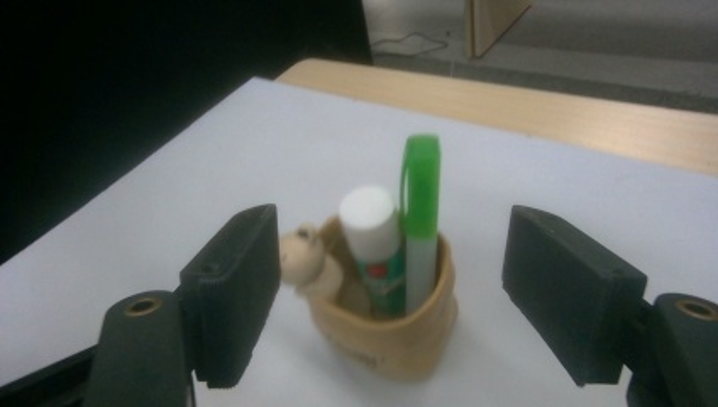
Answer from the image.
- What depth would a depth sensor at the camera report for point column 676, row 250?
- 22.4 centimetres
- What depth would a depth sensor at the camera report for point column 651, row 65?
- 142.9 centimetres
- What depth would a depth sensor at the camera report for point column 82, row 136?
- 80.6 centimetres
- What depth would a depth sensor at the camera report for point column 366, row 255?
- 17.1 centimetres
